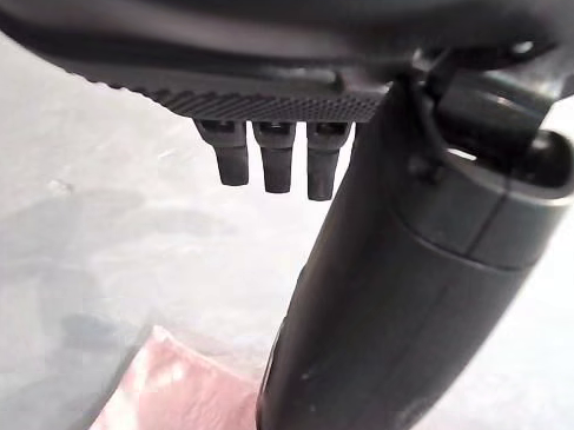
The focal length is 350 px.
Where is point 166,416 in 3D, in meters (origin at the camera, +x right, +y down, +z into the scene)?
(-0.082, 0.138, 0.249)

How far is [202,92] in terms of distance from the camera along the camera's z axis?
0.213 feet

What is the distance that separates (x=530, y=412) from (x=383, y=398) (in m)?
0.218

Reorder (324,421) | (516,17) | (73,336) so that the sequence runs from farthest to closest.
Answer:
(73,336) > (324,421) > (516,17)

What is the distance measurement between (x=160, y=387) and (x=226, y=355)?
0.162 feet

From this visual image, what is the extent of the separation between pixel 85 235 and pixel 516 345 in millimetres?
353

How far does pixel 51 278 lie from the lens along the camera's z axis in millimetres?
315

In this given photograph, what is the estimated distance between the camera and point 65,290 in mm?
309

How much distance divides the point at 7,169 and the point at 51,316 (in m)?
0.162

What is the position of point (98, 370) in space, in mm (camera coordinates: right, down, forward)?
(-143, 118, 280)

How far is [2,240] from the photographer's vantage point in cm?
33.6

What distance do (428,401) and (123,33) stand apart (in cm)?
8.5

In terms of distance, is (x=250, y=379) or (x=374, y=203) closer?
(x=374, y=203)

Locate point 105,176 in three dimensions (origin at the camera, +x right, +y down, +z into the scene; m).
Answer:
(-0.169, -0.036, 0.344)

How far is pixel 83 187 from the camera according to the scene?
0.343 m

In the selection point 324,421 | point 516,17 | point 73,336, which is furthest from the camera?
point 73,336

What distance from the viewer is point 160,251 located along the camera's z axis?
0.308m

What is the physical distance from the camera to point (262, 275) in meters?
0.286

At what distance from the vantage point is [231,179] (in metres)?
0.164

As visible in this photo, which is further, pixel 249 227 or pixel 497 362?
pixel 249 227

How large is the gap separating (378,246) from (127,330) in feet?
0.922

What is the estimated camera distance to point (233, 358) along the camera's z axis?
10.47 inches

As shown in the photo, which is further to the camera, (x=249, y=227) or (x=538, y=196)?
(x=249, y=227)
